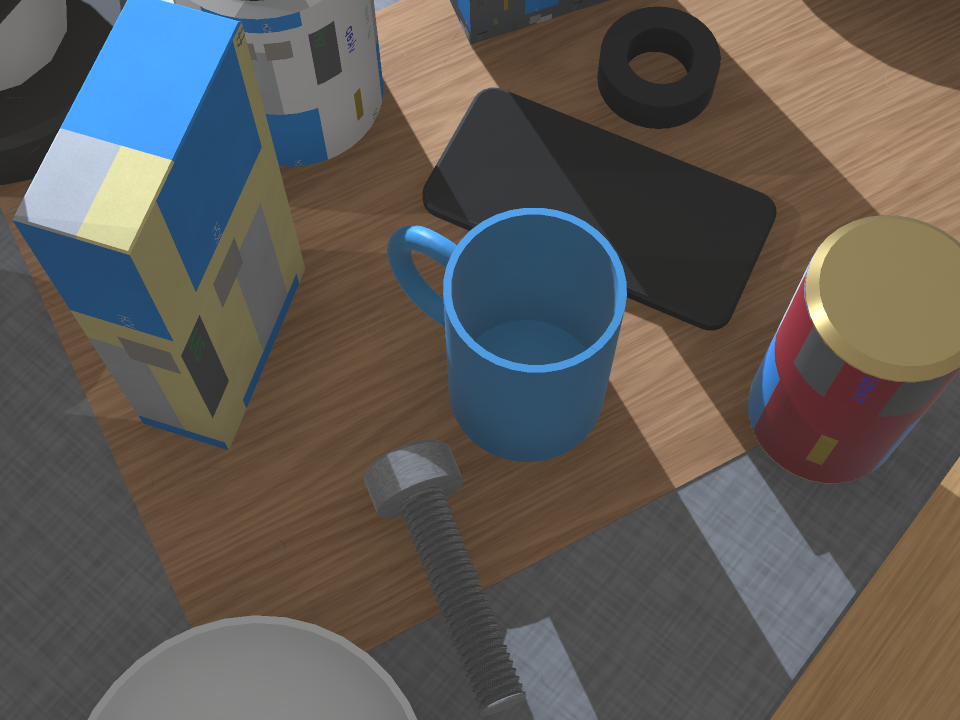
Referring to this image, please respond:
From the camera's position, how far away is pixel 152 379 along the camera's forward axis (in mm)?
531

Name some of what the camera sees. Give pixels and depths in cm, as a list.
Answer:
- box (170, 219): 44.6 cm

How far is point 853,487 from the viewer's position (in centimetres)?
58.3

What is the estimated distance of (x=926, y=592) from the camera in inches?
56.36

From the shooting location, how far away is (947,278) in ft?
1.59

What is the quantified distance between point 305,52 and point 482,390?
160mm

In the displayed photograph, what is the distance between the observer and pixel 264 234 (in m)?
0.55

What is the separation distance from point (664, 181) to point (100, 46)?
0.27 metres

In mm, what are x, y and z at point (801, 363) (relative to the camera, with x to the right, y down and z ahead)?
(119, 1, 507)

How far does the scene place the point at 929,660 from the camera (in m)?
1.40

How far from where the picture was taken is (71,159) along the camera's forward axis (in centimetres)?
43.4

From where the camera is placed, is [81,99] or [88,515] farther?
[88,515]

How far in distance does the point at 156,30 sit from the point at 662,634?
306 mm

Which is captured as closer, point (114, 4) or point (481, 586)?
point (481, 586)

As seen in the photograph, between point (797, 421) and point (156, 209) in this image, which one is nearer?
point (156, 209)

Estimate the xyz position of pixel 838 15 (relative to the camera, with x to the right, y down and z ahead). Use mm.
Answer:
(179, -172, 679)

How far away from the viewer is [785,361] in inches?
20.57

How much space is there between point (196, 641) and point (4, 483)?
0.401ft
